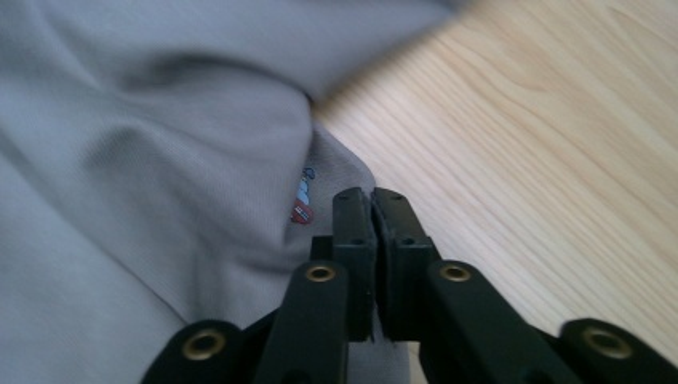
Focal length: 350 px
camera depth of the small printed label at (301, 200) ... 4.9 inches
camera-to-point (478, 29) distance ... 5.9 inches
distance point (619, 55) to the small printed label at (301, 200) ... 6.1 inches
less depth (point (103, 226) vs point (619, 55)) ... point (103, 226)
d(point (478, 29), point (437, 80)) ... 1.3 inches
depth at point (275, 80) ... 5.1 inches
